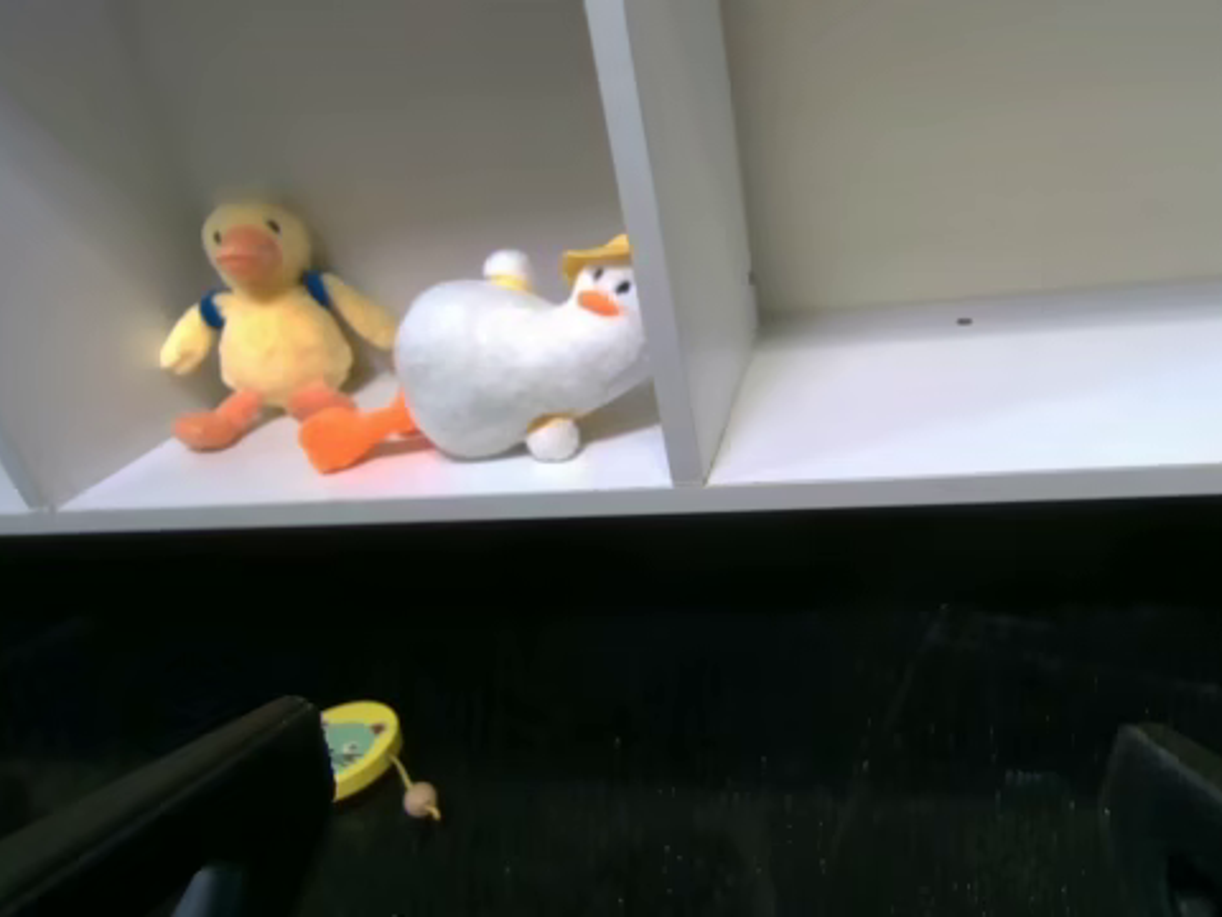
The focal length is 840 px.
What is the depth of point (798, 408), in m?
0.37
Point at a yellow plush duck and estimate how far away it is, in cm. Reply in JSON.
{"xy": [286, 352], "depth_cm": 43.4}
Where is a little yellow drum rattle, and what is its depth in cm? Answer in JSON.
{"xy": [360, 724], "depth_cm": 34.3}
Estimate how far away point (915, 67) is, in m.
0.41
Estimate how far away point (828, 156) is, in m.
0.43
